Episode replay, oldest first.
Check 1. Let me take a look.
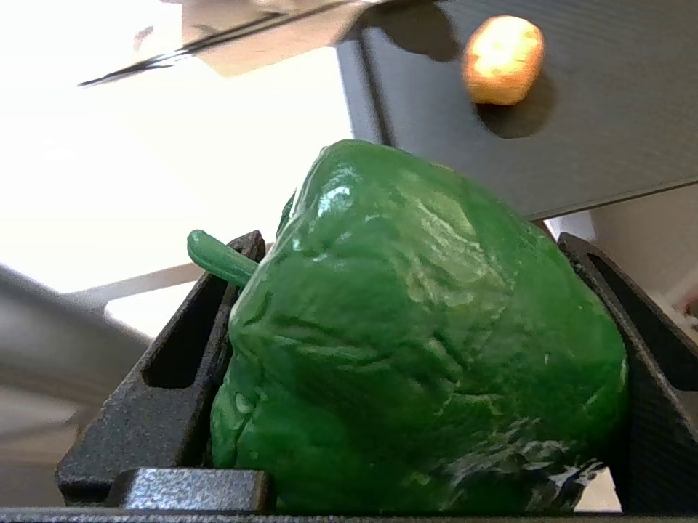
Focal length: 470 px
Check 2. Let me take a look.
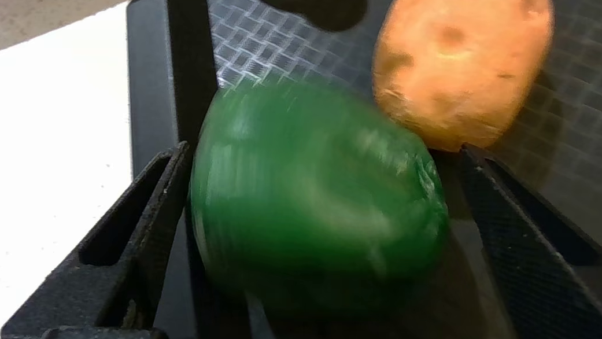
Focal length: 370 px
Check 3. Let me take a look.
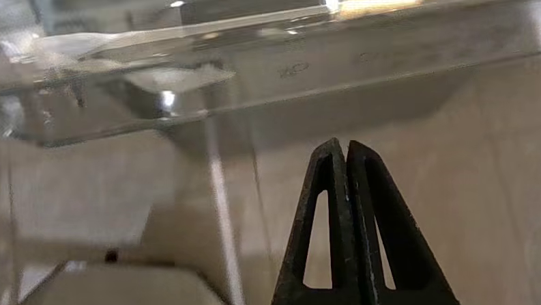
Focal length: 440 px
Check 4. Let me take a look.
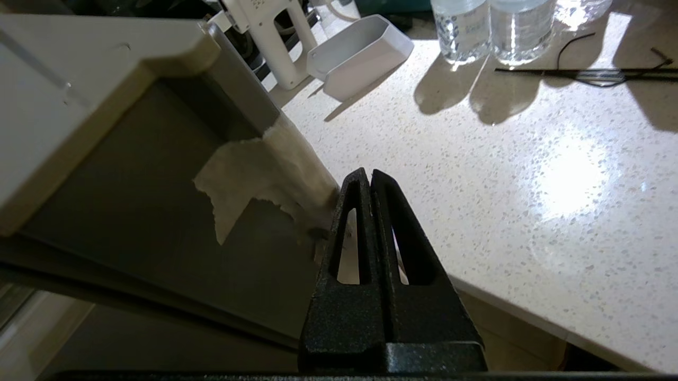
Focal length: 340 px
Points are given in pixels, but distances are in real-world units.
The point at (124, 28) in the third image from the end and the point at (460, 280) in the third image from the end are 9.0 inches apart.
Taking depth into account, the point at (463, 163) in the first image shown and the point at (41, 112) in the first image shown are 19.1 inches apart.
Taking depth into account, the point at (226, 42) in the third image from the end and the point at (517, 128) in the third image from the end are 6.3 inches apart.
